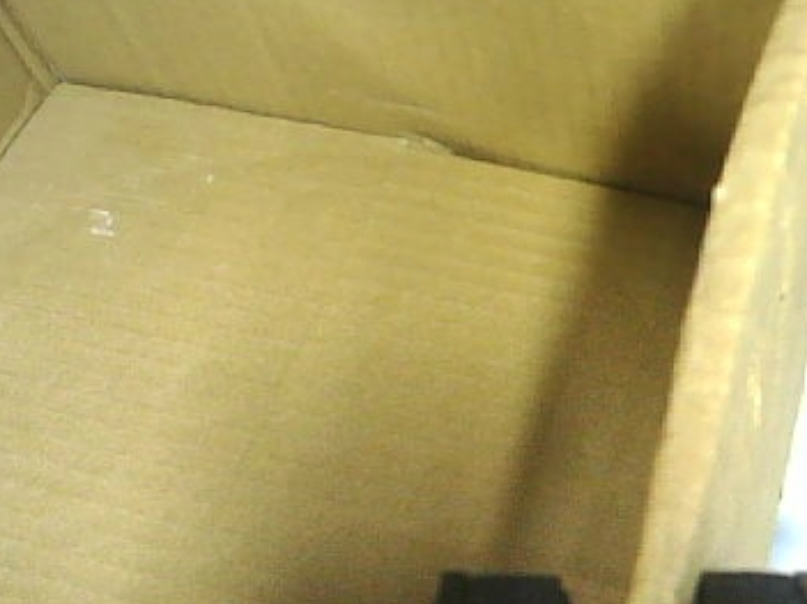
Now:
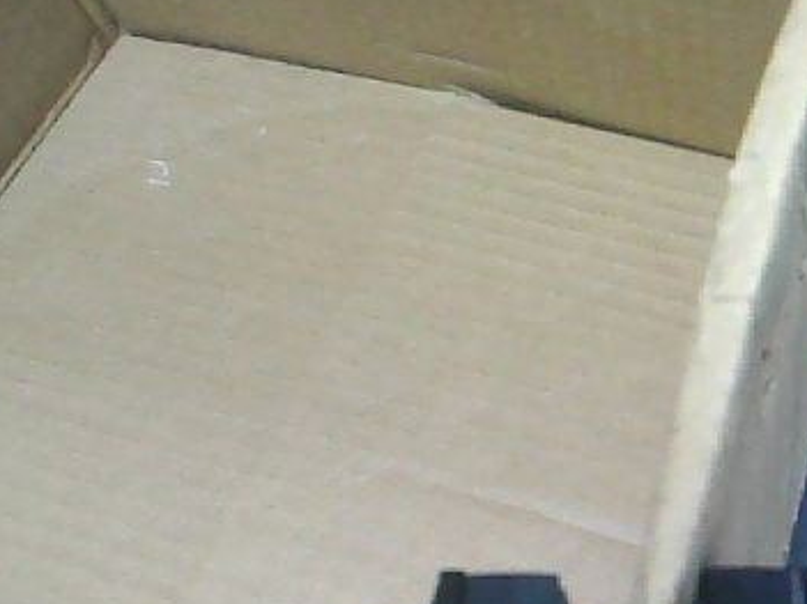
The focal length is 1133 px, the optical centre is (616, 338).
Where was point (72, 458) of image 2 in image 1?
[13, 520]
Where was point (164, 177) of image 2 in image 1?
[108, 227]
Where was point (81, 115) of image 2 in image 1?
[11, 158]
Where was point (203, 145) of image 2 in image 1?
[142, 189]
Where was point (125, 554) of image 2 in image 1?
out of view
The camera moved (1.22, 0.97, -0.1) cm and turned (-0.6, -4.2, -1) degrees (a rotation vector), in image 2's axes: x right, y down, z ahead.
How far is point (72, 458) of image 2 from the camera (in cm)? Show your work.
Match in image 1: (13, 520)
Lens distortion: small
Corrected for the turn = (13, 520) rotated by (0.6, 4.2, 1) degrees = (114, 492)
Shift in x = 114 - 72 = 42 px
Pixels from centre = 114 - 616 = -502 px
Depth = (focal length × move right - pixels from centre × move ahead) / shift = (1133 × 1.22 - (-502) × (-0.1)) / 42 = (1382.26 - 50.2) / 42 = 1332.06 / 42 = 31.7 cm
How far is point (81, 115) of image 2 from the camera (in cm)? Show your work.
Match in image 1: (11, 158)
Lens distortion: small
Corrected for the turn = (11, 158) rotated by (0.6, 4.2, 1) degrees = (116, 143)
Shift in x = 116 - 81 = 35 px
Pixels from centre = 116 - 616 = -500 px
Depth = (focal length × move right - pixels from centre × move ahead) / shift = (1133 × 1.22 - (-500) × (-0.1)) / 35 = (1382.26 - 50) / 35 = 1332.26 / 35 = 38.1 cm
